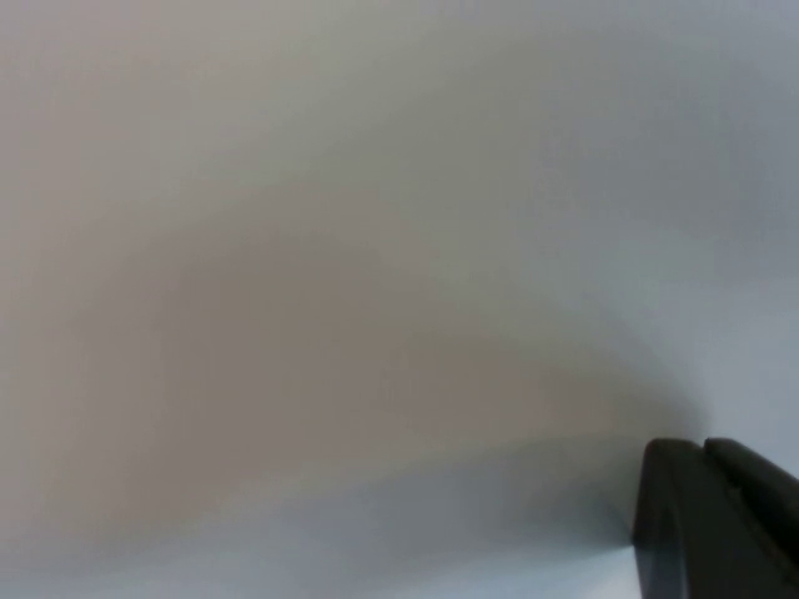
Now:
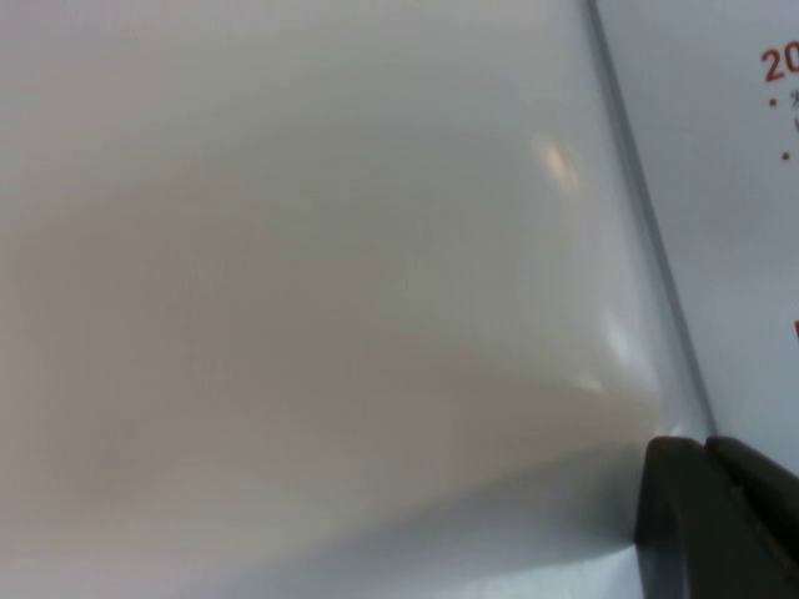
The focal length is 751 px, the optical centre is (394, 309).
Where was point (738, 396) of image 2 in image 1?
out of view
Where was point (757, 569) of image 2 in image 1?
on the gripper
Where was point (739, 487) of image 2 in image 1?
on the gripper
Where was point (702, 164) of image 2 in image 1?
out of view
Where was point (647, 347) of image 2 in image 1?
out of view
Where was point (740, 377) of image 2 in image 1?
out of view
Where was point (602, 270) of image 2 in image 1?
out of view
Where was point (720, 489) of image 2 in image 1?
on the gripper
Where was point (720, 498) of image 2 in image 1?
on the gripper
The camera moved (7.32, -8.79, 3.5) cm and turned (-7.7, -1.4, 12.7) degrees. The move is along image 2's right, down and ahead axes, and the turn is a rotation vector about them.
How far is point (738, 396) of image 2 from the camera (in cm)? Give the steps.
In image 1: out of view, so can't triangulate
Depth ≈ 13.3 cm
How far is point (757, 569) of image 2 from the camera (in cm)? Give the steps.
In image 1: it moves with the camera, so can't triangulate
Depth ≈ 7.7 cm
